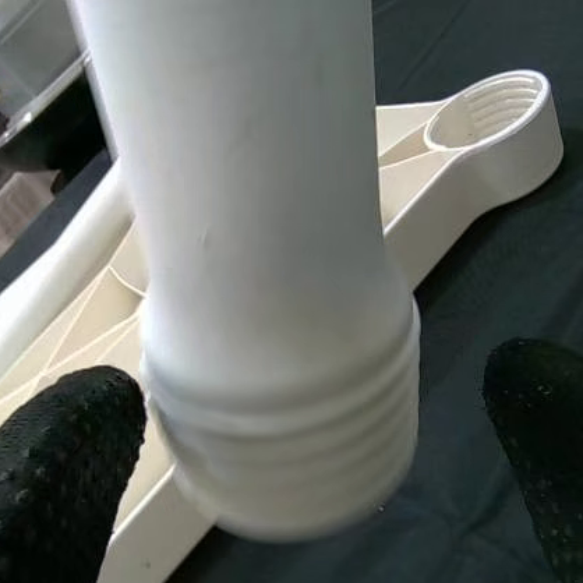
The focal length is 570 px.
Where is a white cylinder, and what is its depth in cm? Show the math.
Pixel: (281, 320)
Edges: (149, 275), (382, 238)
Apparent span = sqrt((382 - 149)^2 + (275 - 238)^2) = 236 px
True span ≈ 3.2 cm
Depth = focal length * true span / apparent span = 570 * 3.2 / 236 = 7.7 cm
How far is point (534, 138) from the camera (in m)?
0.209
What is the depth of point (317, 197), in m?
0.067
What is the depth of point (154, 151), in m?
0.067
